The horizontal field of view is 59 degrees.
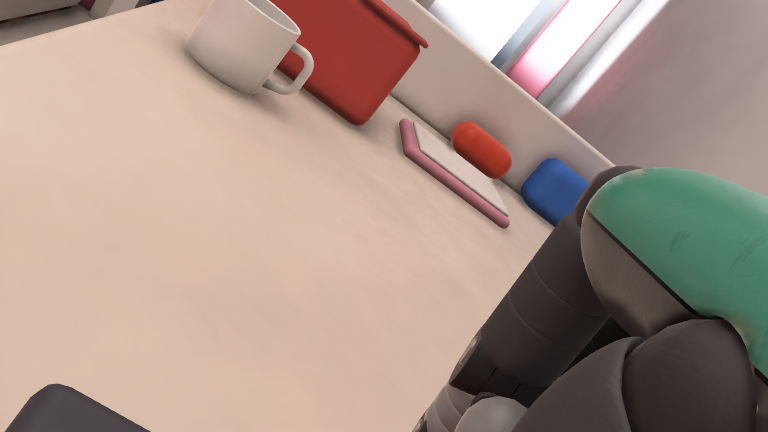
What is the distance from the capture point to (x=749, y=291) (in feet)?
0.297

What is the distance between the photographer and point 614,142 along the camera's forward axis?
2062mm

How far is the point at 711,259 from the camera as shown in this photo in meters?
0.101

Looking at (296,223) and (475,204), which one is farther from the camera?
(475,204)

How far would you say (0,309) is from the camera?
294 millimetres

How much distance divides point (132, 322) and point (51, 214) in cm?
8.1

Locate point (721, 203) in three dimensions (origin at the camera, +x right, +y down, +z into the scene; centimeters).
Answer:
(5.6, -0.2, 11.2)

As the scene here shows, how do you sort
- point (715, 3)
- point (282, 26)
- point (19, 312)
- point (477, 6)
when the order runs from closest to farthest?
point (19, 312) → point (282, 26) → point (715, 3) → point (477, 6)

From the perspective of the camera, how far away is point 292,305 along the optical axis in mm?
464

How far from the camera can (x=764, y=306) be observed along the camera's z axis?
0.087 m

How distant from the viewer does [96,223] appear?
390 millimetres

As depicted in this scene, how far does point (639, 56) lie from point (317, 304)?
2090mm

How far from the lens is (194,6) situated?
0.946 metres

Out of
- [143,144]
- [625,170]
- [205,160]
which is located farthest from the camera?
[205,160]

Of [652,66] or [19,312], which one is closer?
[19,312]

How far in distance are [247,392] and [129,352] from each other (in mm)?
67

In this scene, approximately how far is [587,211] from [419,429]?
0.270ft

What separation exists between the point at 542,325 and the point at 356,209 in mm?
555

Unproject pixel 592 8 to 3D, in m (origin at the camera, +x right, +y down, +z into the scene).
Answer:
(0.743, -0.740, 2.424)

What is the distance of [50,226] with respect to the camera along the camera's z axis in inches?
14.20

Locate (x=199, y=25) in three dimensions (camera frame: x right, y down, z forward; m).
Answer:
(-0.203, -0.209, 0.747)

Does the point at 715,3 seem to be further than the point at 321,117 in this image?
Yes

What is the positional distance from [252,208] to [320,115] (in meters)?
0.405
